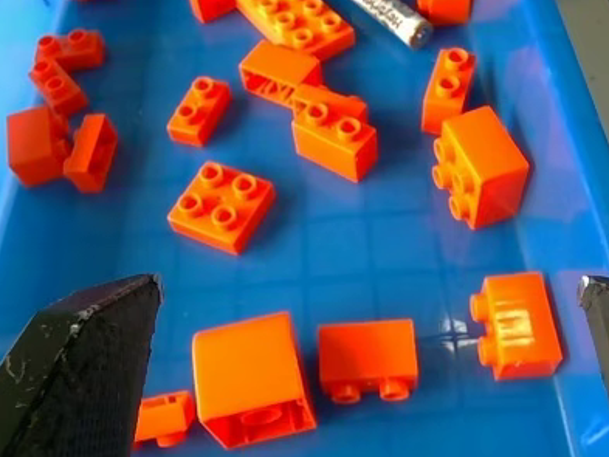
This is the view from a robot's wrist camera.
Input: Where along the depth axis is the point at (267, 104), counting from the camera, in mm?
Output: 260 mm
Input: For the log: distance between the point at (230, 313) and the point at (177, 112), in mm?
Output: 88 mm
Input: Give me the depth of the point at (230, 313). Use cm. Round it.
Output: 21 cm
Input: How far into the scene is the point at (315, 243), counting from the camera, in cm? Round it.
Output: 22 cm
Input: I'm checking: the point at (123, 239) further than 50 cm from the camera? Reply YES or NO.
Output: NO
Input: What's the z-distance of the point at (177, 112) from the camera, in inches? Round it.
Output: 10 in
